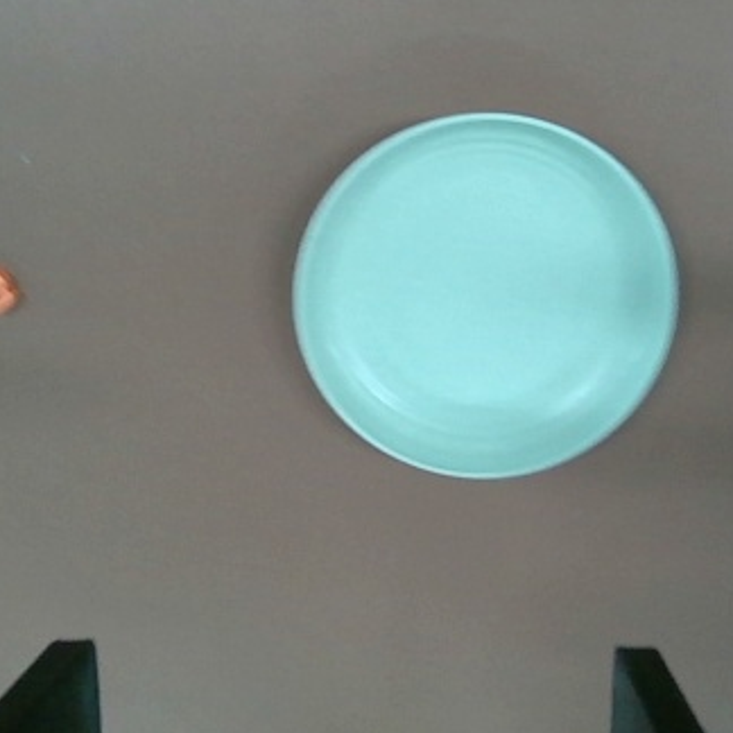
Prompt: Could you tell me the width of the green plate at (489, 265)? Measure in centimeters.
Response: 20 centimeters

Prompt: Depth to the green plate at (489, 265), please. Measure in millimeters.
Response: 473 millimeters

